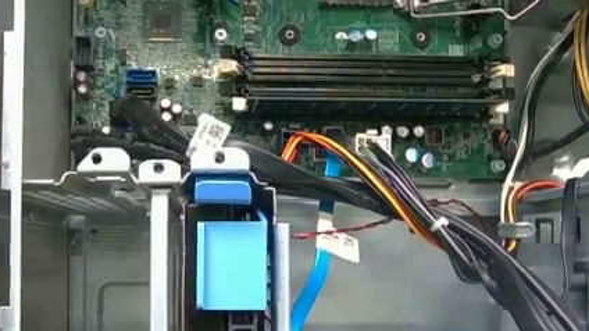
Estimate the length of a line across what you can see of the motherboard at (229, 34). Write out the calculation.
True size ≈ 24.2 cm
Edge pixels: (75, 34), (504, 34)
Size in pixels = 504 - 75 = 429 px
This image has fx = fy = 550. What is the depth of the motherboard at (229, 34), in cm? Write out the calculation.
Distance from the camera = focal length · true size / size in pixels = 550 · 24.2 / 429 = 31.0 cm
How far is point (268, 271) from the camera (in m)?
0.173
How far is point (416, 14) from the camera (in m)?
0.306
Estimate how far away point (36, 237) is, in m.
0.251
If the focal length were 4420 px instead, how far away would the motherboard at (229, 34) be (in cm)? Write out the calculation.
Distance from the camera = focal length · true size / size in pixels = 4420 · 24.2 / 429 = 249.3 cm
